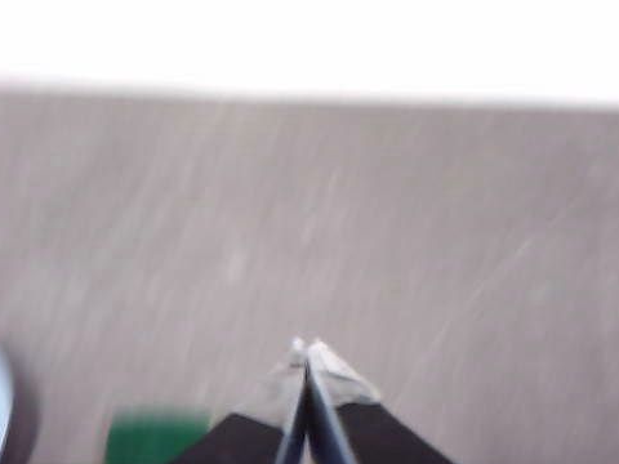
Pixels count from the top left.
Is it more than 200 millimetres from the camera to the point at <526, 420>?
Yep.
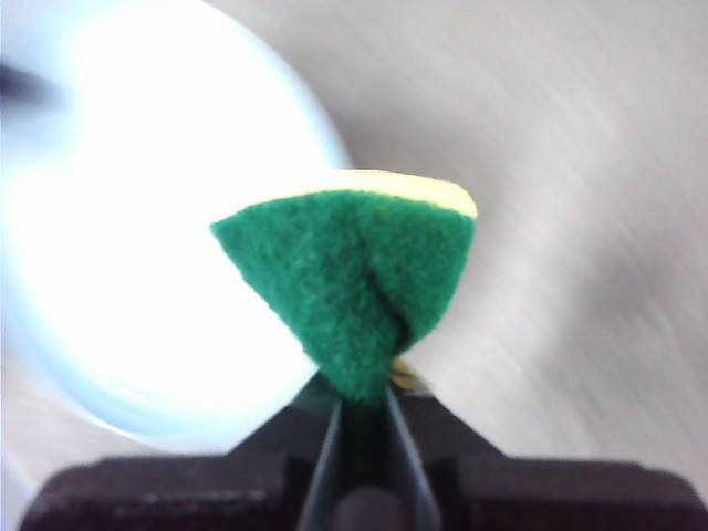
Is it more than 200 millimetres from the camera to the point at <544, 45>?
Yep.
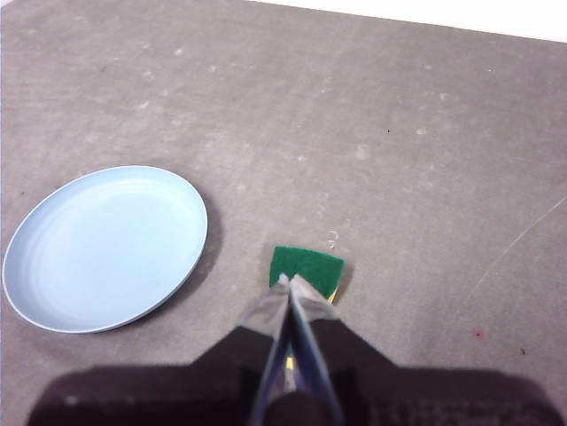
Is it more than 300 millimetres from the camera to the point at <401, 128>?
Yep.
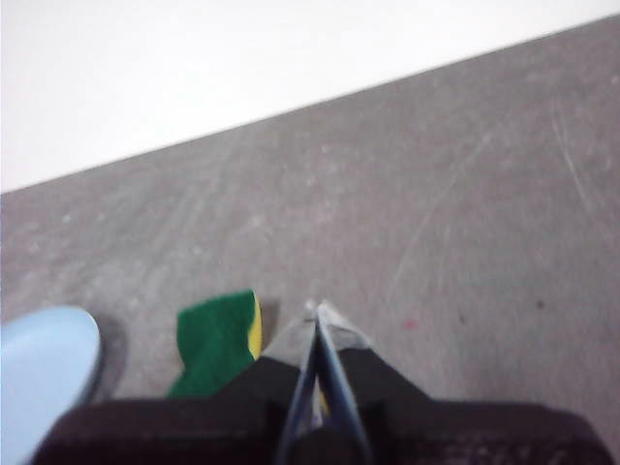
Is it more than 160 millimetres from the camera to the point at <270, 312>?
Yep.
